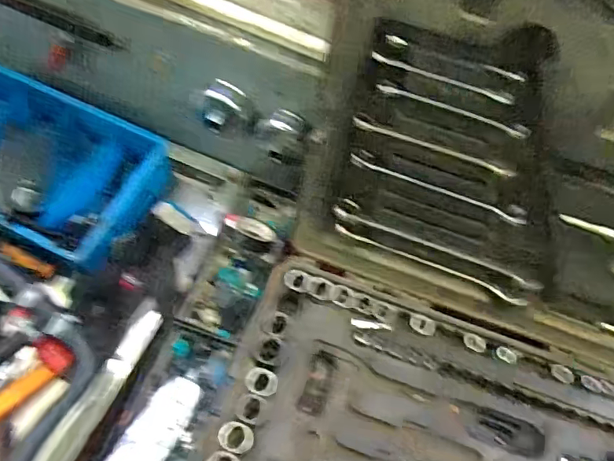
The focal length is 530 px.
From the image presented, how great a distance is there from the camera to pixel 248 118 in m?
0.657

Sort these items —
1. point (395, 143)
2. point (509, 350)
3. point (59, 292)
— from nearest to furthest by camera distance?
1. point (395, 143)
2. point (509, 350)
3. point (59, 292)

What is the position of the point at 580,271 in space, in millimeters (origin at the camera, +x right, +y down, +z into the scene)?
(276, 42, 523)

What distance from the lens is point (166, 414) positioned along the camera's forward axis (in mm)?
535

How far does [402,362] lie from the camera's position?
0.580 meters

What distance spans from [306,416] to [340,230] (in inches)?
8.05

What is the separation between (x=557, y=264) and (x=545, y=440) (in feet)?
0.611

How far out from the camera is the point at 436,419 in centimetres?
55.4

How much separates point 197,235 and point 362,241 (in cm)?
23.5

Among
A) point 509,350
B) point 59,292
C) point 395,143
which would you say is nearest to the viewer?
point 395,143

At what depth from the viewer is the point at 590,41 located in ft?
1.303

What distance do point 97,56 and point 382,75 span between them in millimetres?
417

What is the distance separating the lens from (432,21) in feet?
1.435

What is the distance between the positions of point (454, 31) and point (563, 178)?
0.164m

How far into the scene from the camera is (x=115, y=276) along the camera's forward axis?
0.661 m

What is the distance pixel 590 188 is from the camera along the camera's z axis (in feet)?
1.540

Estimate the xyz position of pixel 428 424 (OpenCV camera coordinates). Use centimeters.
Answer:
(13.0, 20.8, 55.1)

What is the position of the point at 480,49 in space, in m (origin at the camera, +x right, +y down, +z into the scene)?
(0.144, -0.148, 0.437)

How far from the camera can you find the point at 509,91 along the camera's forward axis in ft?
1.474

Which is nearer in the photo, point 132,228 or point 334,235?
point 334,235

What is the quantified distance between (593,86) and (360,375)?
356 millimetres

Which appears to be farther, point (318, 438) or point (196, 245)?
point (196, 245)

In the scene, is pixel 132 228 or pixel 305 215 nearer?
pixel 305 215
